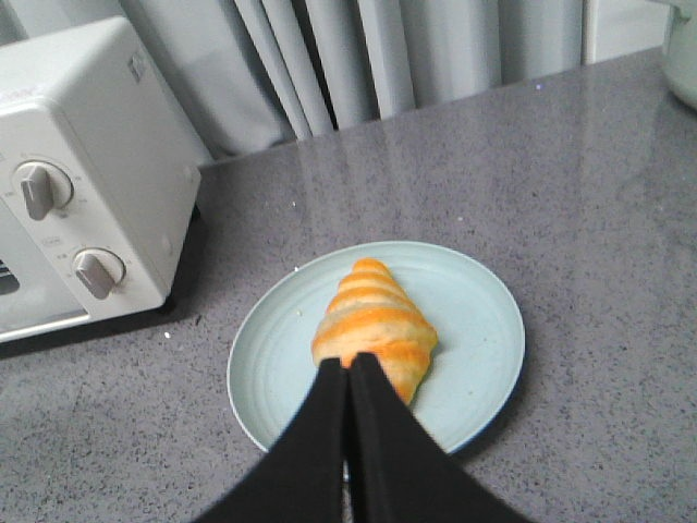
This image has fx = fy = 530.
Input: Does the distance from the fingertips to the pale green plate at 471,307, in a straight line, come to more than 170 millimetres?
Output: yes
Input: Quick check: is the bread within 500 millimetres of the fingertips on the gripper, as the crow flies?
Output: yes
